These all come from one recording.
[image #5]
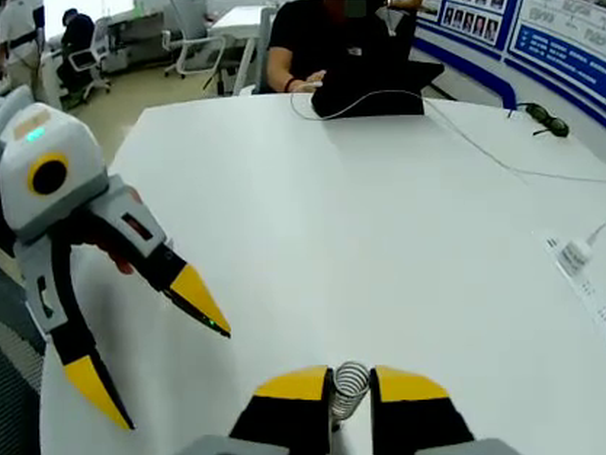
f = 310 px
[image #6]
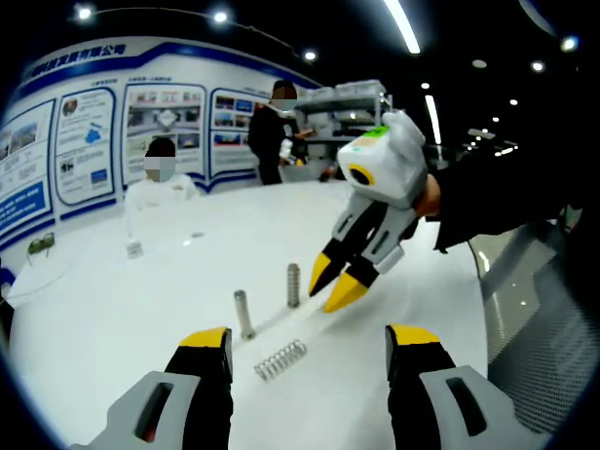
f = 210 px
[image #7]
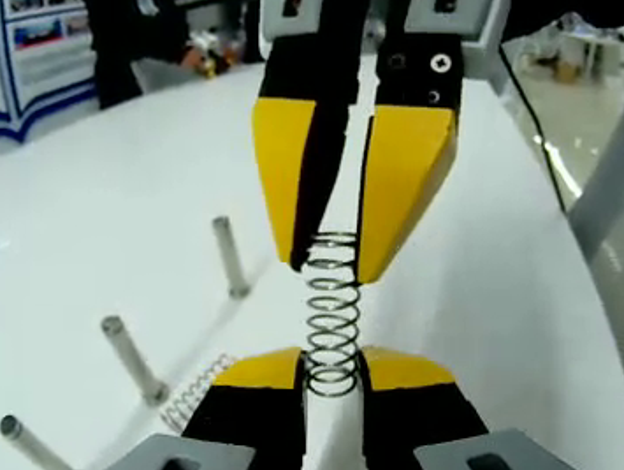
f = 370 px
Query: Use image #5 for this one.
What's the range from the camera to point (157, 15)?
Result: 2.887 m
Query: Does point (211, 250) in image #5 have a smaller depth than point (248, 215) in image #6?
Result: Yes
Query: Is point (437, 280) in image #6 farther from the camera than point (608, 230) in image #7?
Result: Yes
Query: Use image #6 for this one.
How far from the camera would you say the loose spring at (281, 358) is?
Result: 0.166 m
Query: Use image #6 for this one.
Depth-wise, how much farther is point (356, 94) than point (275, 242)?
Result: 1.638 m
